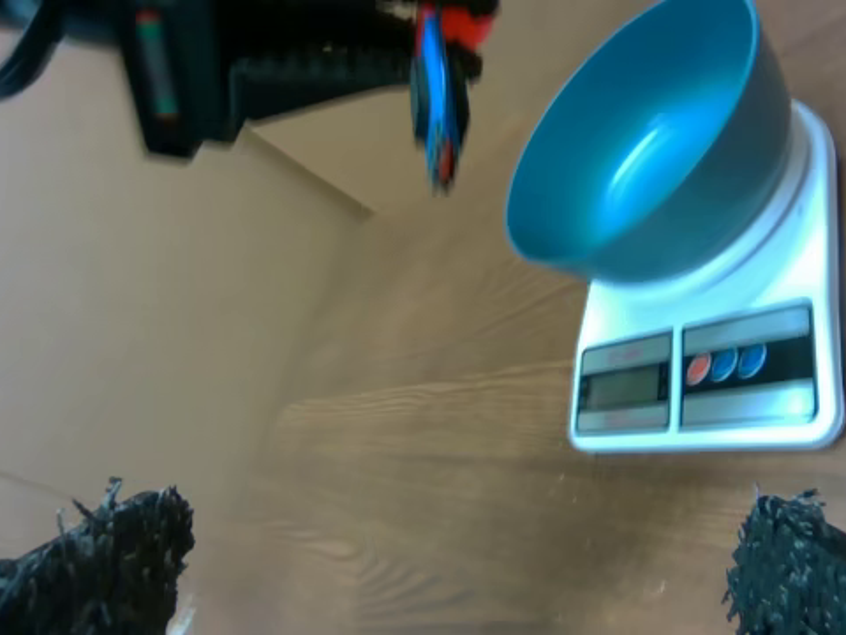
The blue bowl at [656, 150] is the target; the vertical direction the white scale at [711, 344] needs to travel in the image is up.
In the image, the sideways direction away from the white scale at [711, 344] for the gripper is left.
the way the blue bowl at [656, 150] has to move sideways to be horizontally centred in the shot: left.
